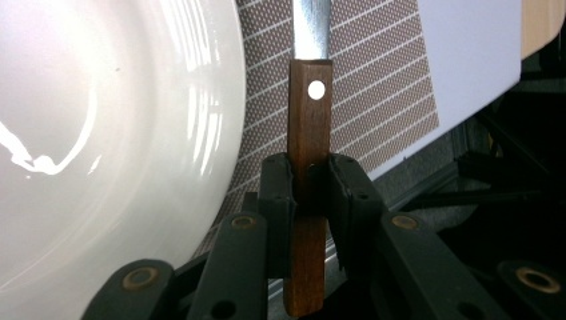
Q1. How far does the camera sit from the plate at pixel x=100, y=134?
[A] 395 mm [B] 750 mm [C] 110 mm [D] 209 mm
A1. [C]

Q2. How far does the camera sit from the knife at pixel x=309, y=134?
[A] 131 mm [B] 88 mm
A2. [B]

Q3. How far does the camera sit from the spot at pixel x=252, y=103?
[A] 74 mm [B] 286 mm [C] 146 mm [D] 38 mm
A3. [C]

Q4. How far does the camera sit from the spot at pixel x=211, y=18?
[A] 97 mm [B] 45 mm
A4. [A]

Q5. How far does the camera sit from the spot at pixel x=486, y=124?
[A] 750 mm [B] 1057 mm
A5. [B]

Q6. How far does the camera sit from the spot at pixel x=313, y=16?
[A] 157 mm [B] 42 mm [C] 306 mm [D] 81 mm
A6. [D]

